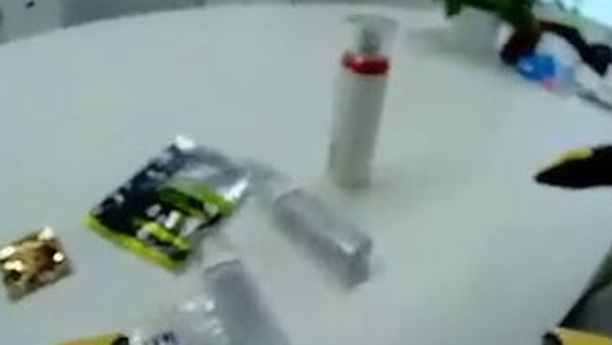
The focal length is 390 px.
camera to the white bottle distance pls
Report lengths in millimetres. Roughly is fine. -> approximately 335 millimeters
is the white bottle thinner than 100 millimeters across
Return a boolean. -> true
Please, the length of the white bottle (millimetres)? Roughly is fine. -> approximately 167 millimeters
